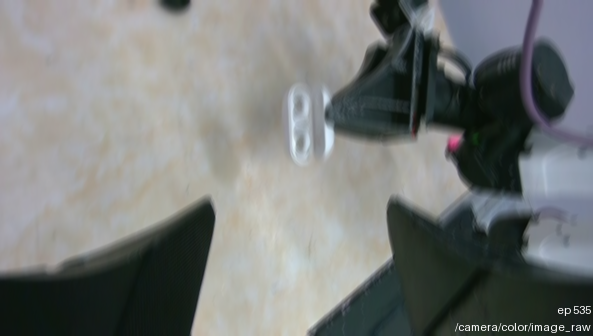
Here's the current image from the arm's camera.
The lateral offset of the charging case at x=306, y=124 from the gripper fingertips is 4 millimeters right.
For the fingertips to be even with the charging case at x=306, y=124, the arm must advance 122 millimeters.
